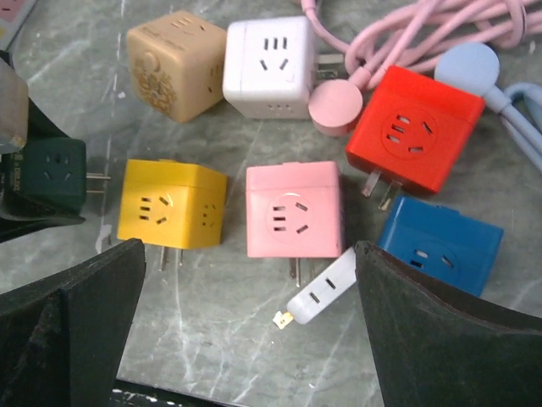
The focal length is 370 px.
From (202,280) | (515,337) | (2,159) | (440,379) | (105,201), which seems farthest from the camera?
(105,201)

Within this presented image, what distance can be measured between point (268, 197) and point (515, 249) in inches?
6.70

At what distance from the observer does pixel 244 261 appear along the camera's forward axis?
0.297 meters

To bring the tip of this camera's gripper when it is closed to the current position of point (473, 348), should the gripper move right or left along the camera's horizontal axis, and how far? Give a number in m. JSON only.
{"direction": "right", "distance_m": 0.046}

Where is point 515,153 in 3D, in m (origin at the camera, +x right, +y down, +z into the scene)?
(0.167, -0.034, 0.253)

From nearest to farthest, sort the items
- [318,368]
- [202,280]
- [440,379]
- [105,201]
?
[440,379] → [318,368] → [202,280] → [105,201]

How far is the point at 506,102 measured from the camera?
8.92 inches

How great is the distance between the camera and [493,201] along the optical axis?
0.255 meters

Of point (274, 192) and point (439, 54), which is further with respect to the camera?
point (439, 54)

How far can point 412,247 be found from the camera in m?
0.211

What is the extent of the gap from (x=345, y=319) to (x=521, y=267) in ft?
0.404

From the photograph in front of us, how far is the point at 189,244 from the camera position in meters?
0.250

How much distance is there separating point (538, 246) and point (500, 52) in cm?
13.6

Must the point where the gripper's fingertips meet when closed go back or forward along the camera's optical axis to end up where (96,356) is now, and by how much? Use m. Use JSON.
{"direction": "back", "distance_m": 0.043}

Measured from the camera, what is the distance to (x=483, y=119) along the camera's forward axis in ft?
0.852

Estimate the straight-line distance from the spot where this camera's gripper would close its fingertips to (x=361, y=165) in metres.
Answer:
0.124

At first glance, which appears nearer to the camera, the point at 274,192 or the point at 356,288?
the point at 274,192

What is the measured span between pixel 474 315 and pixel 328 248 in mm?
147

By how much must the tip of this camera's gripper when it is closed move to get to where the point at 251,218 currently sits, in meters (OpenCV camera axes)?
(-0.003, -0.009, 0.086)

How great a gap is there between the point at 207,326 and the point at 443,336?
0.252 m

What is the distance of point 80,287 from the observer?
0.096m

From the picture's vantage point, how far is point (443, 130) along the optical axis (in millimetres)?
210

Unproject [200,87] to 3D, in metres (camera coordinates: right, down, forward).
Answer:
(-0.052, -0.084, 0.264)

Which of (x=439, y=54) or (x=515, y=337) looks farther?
(x=439, y=54)

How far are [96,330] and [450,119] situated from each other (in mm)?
203

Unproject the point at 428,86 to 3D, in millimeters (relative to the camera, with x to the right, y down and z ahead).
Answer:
(90, -67, 213)

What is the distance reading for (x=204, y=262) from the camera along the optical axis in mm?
306
